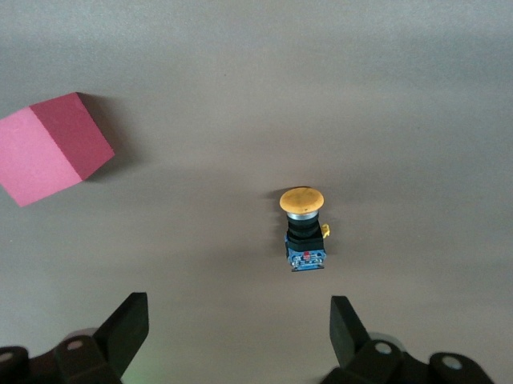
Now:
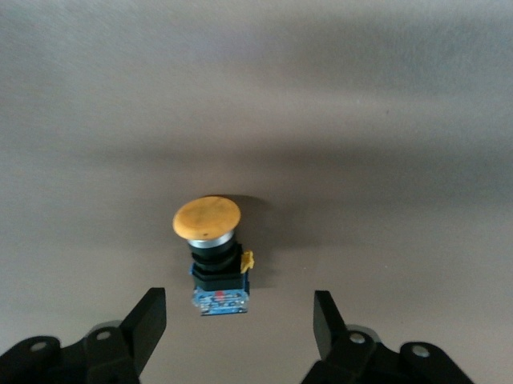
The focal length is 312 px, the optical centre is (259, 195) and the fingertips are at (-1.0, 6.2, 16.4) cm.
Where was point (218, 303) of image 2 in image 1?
[305, 261]
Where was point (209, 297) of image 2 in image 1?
[299, 256]
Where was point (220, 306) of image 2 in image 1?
[306, 263]
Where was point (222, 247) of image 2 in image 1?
[310, 220]
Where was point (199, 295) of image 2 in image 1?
[292, 255]
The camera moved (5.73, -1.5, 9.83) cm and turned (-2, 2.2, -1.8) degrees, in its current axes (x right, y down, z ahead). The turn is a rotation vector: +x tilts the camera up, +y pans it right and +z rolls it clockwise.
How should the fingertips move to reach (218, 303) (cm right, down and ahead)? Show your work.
In image 1: (305, 261)
Lens distortion: small
With the camera's turn undone = (305, 261) rotated by (2, -2.2, 1.8) degrees = (291, 251)
Parallax in x = 291 - 218 = 73 px
Pixels from centre = 291 - 259 = 32 px
Depth = (focal length * move right - pixels from centre * move ahead) / parallax = (312 * 5.73 - 32 * 9.83) / 73 = (1787.76 - 314.56) / 73 = 1473.2 / 73 = 20.2 cm
Right of the camera = (x - centre x) * depth / focal length = (218 - 259) * 20.2 / 312 = -2.7 cm
Down from the camera = (y - centre y) * depth / focal length = (303 - 195) * 20.2 / 312 = 7.0 cm
From the fingertips = (right, down, depth) - fingertips = (-2.7, 7.0, 20.2) - (-1.0, 6.2, 16.4) = (-1.7, 0.8, 3.8) cm
Between the fingers? no
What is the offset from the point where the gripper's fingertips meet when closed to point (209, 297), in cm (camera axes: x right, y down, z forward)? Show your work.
In image 1: (299, 256)
Lens distortion: small
With the camera's turn undone = (299, 256) rotated by (2, -2.2, 1.8) degrees = (285, 246)
Parallax in x = 285 - 209 = 76 px
Pixels from centre = 285 - 259 = 26 px
Depth = (focal length * move right - pixels from centre * move ahead) / parallax = (312 * 5.73 - 26 * 9.83) / 76 = (1787.76 - 255.58) / 76 = 1532.18 / 76 = 20.2 cm
Right of the camera = (x - centre x) * depth / focal length = (209 - 259) * 20.2 / 312 = -3.2 cm
Down from the camera = (y - centre y) * depth / focal length = (297 - 195) * 20.2 / 312 = 6.6 cm
From the fingertips = (right, down, depth) - fingertips = (-3.2, 6.6, 20.2) - (-1.0, 6.2, 16.4) = (-2.2, 0.4, 3.8) cm
Between the fingers? no
